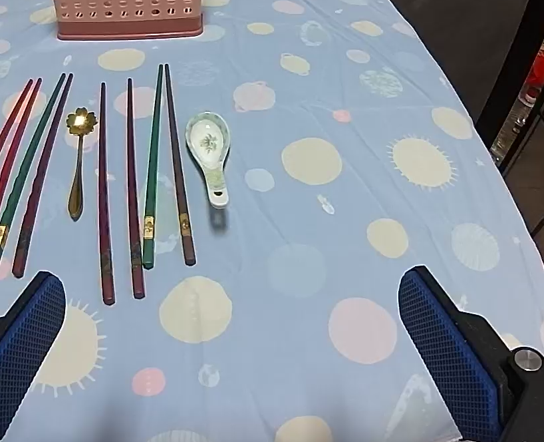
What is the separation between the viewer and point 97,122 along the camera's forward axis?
34.2cm

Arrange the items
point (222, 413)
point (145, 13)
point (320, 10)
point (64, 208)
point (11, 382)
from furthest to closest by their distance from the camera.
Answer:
1. point (320, 10)
2. point (145, 13)
3. point (64, 208)
4. point (222, 413)
5. point (11, 382)

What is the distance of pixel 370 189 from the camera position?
33.3 cm

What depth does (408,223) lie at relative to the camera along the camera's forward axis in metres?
0.317

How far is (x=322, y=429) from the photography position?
21.7 cm

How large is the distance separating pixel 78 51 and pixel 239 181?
265 millimetres

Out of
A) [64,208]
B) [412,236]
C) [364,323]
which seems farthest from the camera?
[412,236]

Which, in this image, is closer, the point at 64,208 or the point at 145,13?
the point at 64,208

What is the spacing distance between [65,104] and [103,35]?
0.432 feet

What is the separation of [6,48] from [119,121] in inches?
8.88

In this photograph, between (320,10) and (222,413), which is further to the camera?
(320,10)

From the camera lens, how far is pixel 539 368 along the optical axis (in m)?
0.071

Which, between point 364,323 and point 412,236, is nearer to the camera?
point 364,323

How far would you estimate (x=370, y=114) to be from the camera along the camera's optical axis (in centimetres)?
39.5

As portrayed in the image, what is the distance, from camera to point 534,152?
60.93 inches

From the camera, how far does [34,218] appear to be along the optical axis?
273 mm

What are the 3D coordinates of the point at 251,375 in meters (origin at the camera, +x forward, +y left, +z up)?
(0.232, 0.010, -0.092)

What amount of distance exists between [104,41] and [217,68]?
15.2cm

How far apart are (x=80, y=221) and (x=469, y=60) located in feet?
3.811

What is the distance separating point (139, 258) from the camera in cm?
26.7

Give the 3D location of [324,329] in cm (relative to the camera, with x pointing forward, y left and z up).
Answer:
(25.6, -3.4, -6.9)

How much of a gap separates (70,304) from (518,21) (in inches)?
49.83

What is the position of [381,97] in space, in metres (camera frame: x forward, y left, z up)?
(0.415, -0.118, 0.128)
